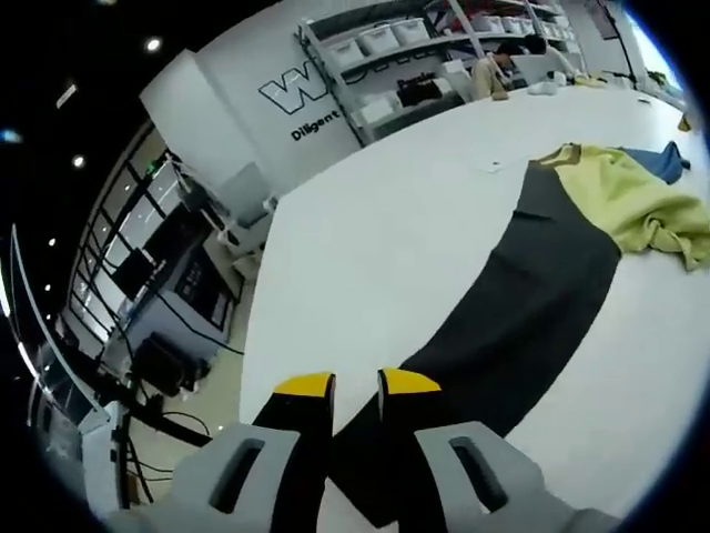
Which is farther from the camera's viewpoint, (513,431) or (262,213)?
(262,213)

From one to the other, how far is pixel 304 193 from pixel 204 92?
1931mm

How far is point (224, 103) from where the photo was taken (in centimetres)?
152.2

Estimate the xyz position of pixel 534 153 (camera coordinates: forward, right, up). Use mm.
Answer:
(297, 310, 200)

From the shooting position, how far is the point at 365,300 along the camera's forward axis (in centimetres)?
25.8

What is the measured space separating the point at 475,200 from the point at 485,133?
1.024 feet

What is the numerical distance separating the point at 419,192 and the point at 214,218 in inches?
84.61

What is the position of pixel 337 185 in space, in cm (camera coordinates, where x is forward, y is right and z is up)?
(60.2, -5.9, 21.5)

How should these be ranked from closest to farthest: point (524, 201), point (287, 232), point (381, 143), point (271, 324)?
point (524, 201)
point (271, 324)
point (287, 232)
point (381, 143)

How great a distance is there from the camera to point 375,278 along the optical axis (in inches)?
10.86

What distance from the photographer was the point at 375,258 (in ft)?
0.99

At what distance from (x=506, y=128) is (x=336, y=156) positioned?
2.09 m

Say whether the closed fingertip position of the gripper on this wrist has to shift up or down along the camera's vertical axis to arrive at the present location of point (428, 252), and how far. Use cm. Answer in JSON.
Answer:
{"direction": "up", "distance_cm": 6.7}

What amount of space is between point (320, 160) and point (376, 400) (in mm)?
2441

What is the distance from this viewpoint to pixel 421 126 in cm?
73.9

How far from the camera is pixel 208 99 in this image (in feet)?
4.57

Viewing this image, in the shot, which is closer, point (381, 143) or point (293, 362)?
point (293, 362)

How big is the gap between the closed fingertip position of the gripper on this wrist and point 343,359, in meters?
0.10

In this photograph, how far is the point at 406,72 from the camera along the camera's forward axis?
189.6 cm

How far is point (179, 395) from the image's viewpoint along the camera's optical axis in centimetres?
148.0

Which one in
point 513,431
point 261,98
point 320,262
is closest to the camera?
point 513,431

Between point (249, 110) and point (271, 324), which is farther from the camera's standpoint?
point (249, 110)

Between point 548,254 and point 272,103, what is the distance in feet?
8.31

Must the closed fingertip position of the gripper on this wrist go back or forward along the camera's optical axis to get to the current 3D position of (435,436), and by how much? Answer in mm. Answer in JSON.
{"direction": "back", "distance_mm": 70}

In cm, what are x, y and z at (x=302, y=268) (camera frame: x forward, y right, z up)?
(37.7, -9.4, -0.2)

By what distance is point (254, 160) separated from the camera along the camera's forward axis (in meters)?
1.77

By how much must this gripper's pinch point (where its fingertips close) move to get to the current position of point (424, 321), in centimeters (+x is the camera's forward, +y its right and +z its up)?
(7.9, 6.1, 0.1)
